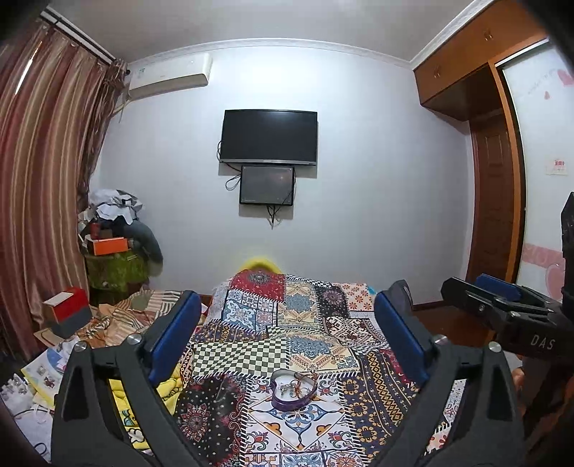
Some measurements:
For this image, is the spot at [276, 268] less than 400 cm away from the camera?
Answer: yes
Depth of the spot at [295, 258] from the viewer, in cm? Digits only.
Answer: 173
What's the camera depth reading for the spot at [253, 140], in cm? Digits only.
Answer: 154
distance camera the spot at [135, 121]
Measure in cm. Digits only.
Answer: 152
